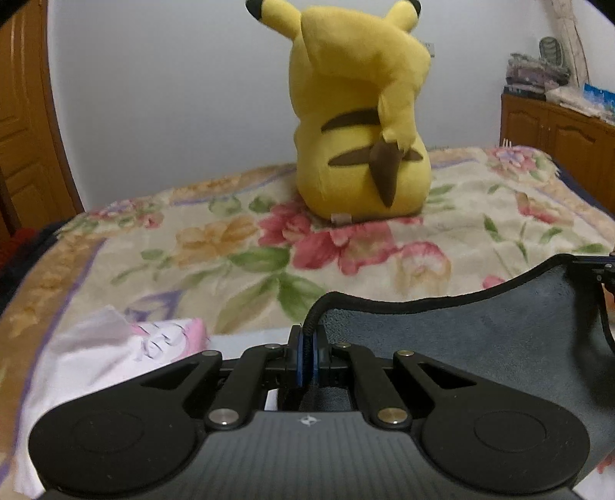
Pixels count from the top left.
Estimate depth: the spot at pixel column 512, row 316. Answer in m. 0.202
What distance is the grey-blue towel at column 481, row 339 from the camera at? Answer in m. 0.191
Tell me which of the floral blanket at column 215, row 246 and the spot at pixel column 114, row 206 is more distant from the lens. spot at pixel column 114, row 206
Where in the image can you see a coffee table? Not in the image
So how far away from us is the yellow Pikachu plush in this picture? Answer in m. 0.371
